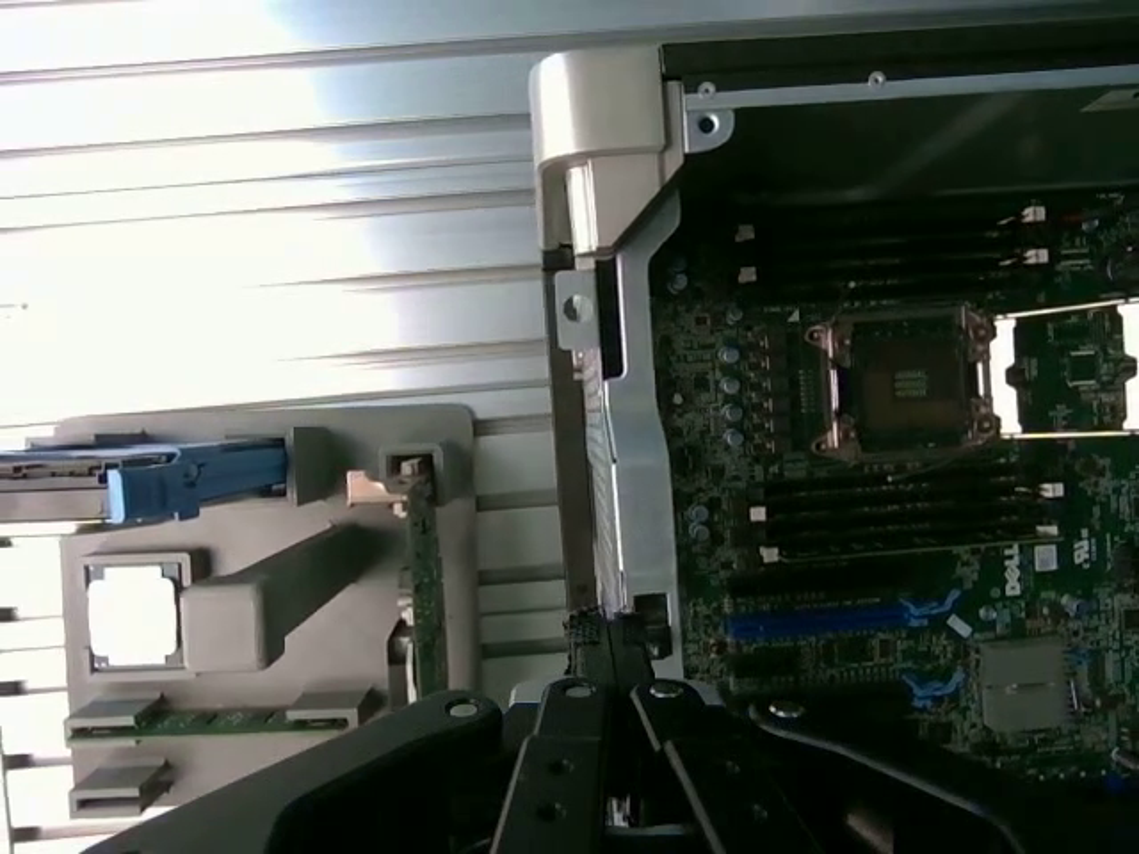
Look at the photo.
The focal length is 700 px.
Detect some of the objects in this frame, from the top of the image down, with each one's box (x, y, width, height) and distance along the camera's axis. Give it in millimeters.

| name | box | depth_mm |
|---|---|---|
| open computer chassis | [530, 16, 609, 772] | 350 |
| green motherboard | [651, 192, 488, 596] | 353 |
| gray component holder tray | [50, 406, 429, 400] | 368 |
| green expansion card | [408, 482, 40, 214] | 307 |
| silver CPU chip | [84, 552, 117, 122] | 349 |

